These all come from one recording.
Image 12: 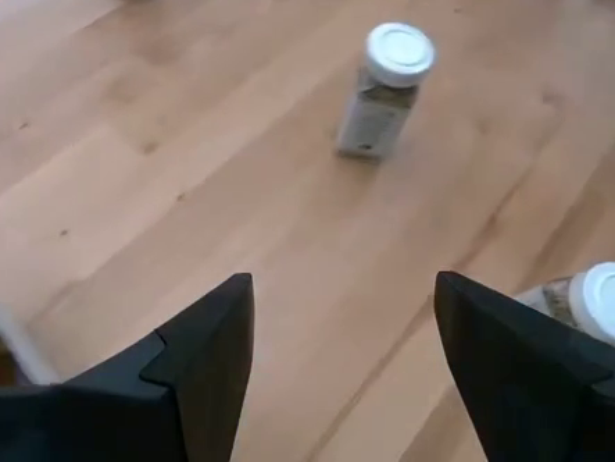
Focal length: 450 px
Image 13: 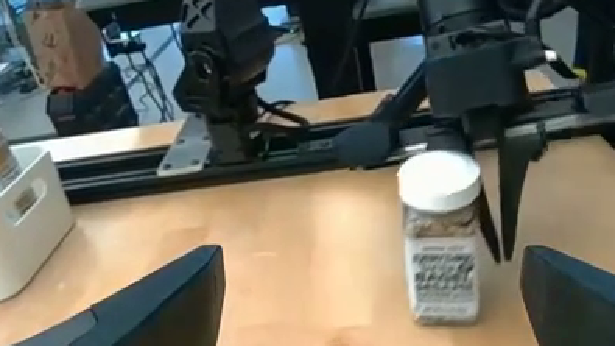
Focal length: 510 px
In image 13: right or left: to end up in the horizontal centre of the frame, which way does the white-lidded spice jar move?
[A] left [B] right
A
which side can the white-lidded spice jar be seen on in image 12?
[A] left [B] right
B
